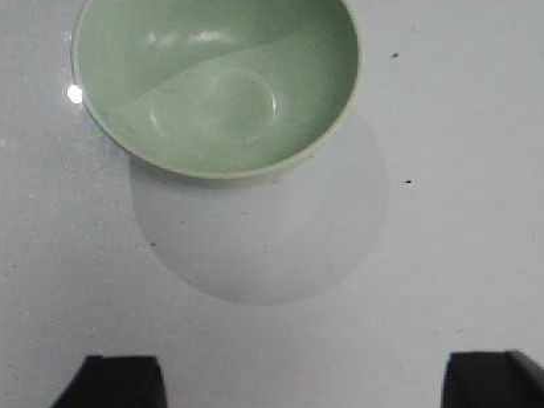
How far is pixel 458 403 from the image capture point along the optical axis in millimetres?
100

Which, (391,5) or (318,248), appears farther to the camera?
(391,5)

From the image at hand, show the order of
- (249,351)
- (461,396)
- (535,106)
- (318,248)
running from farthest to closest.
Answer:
1. (535,106)
2. (318,248)
3. (249,351)
4. (461,396)

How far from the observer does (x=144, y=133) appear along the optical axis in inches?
14.01

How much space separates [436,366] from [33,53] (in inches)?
10.80

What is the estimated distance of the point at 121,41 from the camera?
34.8 centimetres

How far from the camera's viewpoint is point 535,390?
3.67 inches

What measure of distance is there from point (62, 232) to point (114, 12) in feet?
0.373

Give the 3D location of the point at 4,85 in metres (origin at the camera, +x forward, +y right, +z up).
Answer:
(0.363, -0.145, 0.064)

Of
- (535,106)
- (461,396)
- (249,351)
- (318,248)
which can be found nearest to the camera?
(461,396)

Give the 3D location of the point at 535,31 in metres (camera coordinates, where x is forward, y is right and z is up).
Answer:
(0.398, 0.160, 0.104)

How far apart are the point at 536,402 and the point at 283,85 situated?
288 millimetres

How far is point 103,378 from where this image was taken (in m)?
0.103

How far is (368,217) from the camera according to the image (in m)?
0.346

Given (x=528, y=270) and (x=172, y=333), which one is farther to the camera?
(x=528, y=270)

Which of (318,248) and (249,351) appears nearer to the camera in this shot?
(249,351)

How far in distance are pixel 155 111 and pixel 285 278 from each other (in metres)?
0.118

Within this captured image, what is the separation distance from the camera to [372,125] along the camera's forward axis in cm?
36.7

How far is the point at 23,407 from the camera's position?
0.302m

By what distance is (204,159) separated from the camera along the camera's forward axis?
1.161 feet

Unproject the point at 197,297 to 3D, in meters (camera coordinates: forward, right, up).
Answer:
(0.326, -0.037, -0.047)

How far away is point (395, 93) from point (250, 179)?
0.424 feet

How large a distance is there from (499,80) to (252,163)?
0.510ft
